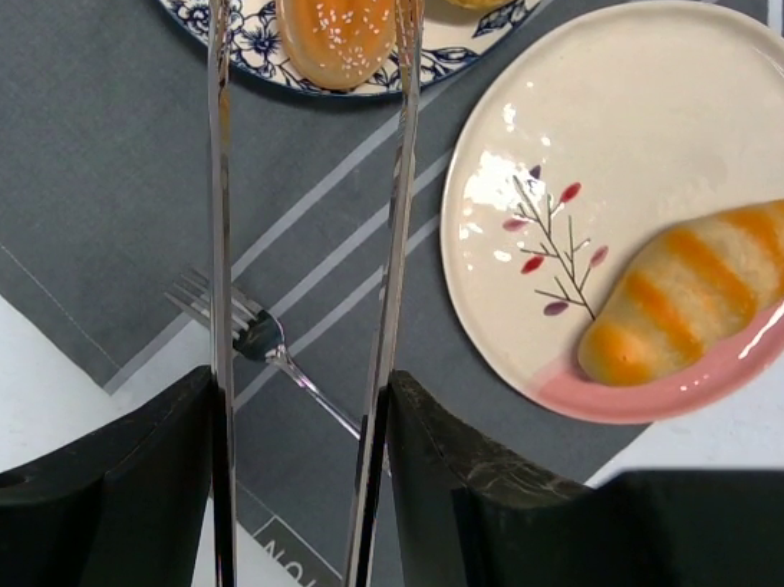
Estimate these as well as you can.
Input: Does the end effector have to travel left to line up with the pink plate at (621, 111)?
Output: no
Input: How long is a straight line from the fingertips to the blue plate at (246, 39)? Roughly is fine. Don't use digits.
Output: seven inches
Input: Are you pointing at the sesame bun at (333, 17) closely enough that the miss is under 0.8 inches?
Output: no
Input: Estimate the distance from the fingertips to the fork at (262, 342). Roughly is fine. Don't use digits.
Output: six inches
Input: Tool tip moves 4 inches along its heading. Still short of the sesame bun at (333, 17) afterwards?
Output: yes
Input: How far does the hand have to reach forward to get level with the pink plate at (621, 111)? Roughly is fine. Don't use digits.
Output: seven inches
